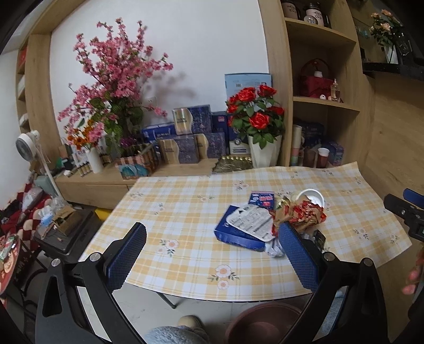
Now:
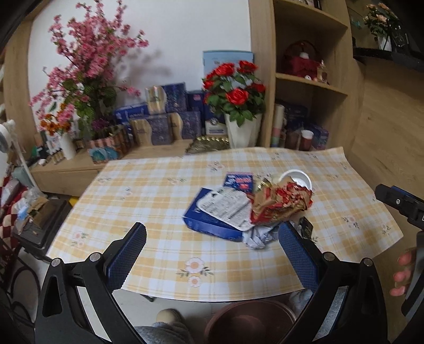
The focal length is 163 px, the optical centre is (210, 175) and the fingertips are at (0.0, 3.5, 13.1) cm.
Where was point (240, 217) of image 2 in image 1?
[263, 231]
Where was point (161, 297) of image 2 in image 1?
[193, 298]
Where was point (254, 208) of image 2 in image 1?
[274, 223]
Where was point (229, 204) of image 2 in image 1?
[254, 219]
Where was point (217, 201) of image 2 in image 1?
[244, 217]
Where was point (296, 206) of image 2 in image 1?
[309, 220]
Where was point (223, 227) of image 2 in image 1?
[249, 239]
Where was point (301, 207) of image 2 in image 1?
[313, 222]
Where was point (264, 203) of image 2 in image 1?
[283, 218]
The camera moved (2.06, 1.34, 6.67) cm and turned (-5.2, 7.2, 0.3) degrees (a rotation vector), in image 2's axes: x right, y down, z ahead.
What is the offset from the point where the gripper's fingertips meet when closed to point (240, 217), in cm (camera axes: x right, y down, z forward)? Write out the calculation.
Same point in image 1: (263, 231)
Lens distortion: small
Without the rotation = (263, 231) rotated by (5.2, -7.2, -0.3) degrees = (240, 213)
Disparity in y = 213 - 217 = -4 px, too small to triangulate
Depth ~ 33.0 cm
Right of the camera ~ 6.3 cm
Down from the camera ~ 8.8 cm
Offset = (right, down, depth) - fingertips = (6.3, 8.8, 33.0) - (0.0, 3.5, 13.1) = (6.3, 5.3, 19.9) cm
Would closing now pinch that exact spot? no
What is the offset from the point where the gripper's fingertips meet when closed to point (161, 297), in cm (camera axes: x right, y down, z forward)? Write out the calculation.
Same point in image 1: (193, 298)
Lens distortion: too large to triangulate
Depth ~ 24.3 cm
Right of the camera ~ -9.6 cm
Down from the camera ~ 23.8 cm
Offset = (right, down, depth) - fingertips = (-9.6, 23.8, 24.3) - (0.0, 3.5, 13.1) = (-9.6, 20.3, 11.2) cm
Would closing now pinch that exact spot? no
